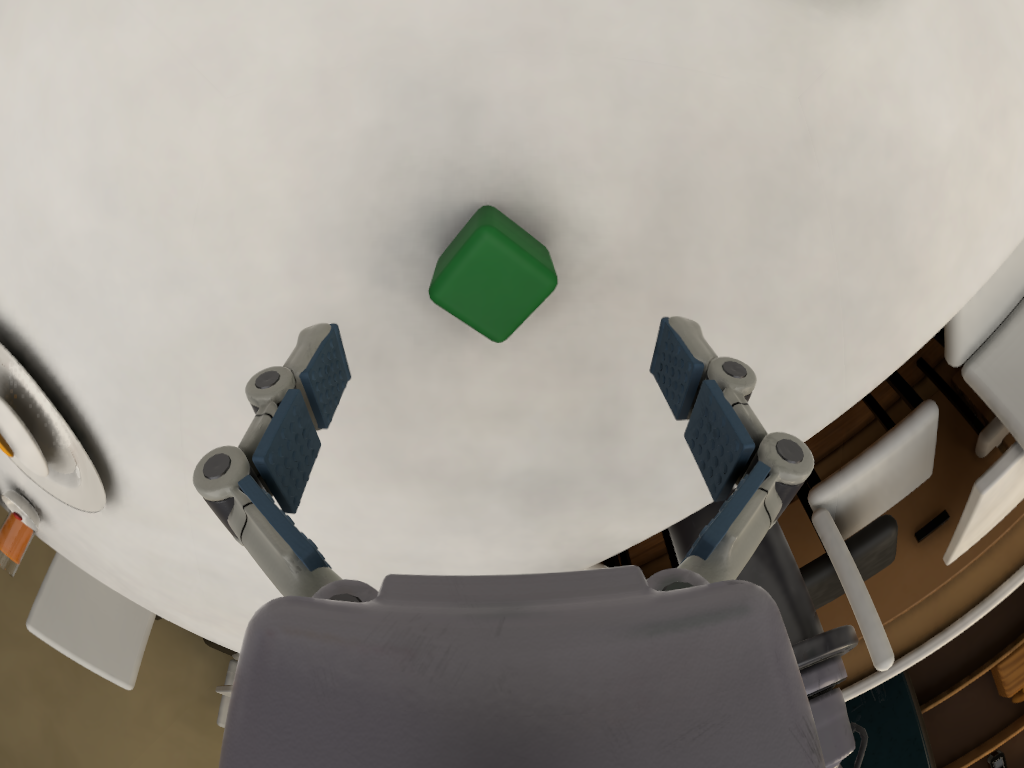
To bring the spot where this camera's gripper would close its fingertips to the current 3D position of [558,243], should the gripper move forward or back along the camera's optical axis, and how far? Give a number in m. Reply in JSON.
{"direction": "forward", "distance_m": 0.041}

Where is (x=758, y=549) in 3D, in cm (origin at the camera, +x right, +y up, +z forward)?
(22.4, -15.0, 31.9)

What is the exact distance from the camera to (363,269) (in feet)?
0.600

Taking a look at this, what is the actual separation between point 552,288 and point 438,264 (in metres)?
0.049

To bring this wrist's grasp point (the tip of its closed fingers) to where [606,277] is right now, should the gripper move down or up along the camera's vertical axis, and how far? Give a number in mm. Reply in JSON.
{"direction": "up", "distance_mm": 37}

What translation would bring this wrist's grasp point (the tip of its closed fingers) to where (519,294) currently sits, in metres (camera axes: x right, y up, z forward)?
(0.007, 0.020, 0.015)

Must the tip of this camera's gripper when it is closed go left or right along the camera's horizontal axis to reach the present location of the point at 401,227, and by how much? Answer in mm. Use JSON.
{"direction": "left", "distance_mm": 44}

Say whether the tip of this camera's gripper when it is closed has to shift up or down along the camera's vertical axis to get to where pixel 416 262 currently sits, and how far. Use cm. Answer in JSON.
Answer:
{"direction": "up", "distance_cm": 4.2}

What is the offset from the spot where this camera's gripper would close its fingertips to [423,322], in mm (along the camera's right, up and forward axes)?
(-39, 17, 63)

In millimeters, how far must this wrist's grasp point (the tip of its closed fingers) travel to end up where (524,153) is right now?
82

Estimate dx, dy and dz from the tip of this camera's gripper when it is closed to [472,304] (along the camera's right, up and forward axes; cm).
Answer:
(-1.1, 1.6, 1.6)

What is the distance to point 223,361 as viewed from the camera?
20.9cm

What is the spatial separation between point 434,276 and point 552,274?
45 millimetres

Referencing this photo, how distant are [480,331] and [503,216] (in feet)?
0.158

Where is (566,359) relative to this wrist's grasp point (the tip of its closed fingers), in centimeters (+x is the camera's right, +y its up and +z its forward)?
(3.2, 0.0, 8.0)

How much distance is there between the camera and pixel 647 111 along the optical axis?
5.63 inches

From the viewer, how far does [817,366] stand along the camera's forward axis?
0.753ft

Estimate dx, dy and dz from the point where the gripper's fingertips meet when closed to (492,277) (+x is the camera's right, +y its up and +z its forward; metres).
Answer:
(-0.003, 0.025, 0.010)

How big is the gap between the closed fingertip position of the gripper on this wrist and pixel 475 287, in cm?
2.7

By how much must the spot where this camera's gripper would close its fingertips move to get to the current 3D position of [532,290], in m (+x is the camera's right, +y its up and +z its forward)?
(0.011, 0.021, 0.014)
